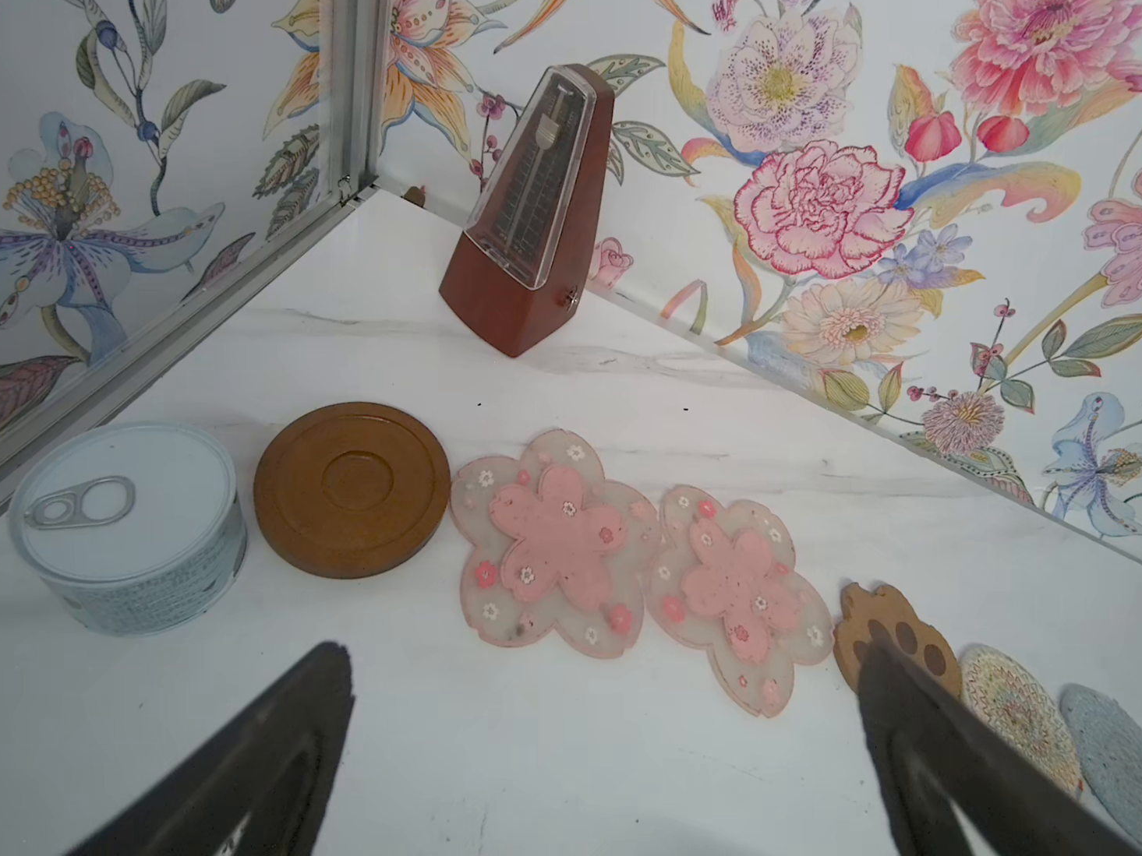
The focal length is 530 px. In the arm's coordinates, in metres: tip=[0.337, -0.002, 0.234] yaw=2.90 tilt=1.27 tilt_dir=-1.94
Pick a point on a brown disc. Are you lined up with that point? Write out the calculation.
Brown disc: at (350, 477)
Spot straight below the gripper: (426, 835)
Error right in the image ≈ -0.082 m
Error up in the image ≈ 0.159 m
Image right, in the arm's axes = (cos(yaw), sin(yaw)) = (cos(2.90), sin(2.90)) = (-0.971, 0.239)
Image up, in the arm's axes = (-sin(yaw), cos(yaw)) = (-0.239, -0.971)
Move = error right × image right + error up × image up = -0.082 × (-0.971, 0.239) + 0.159 × (-0.239, -0.971) = (0.042, -0.174) m
Target = tip + move = (0.337, -0.002) + (0.042, -0.174) = (0.379, -0.176) m
Distance to move = √(0.042² + (-0.174)²) = 0.179 m
Lined up (within 0.02 m)? 0.179 ≥ 0.02, so no
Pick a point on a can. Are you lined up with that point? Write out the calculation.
Can: at (126, 519)
Spot straight below the gripper: (426, 835)
Error right in the image ≈ -0.153 m
Error up in the image ≈ 0.089 m
Image right, in the arm's axes = (cos(yaw), sin(yaw)) = (cos(2.90), sin(2.90)) = (-0.971, 0.239)
Image up, in the arm's axes = (-sin(yaw), cos(yaw)) = (-0.239, -0.971)
Move = error right × image right + error up × image up = -0.153 × (-0.971, 0.239) + 0.089 × (-0.239, -0.971) = (0.127, -0.123) m
Target = tip + move = (0.337, -0.002) + (0.127, -0.123) = (0.464, -0.125) m
Distance to move = √(0.127² + (-0.123)²) = 0.177 m
Lined up (within 0.02 m)? 0.177 ≥ 0.02, so no
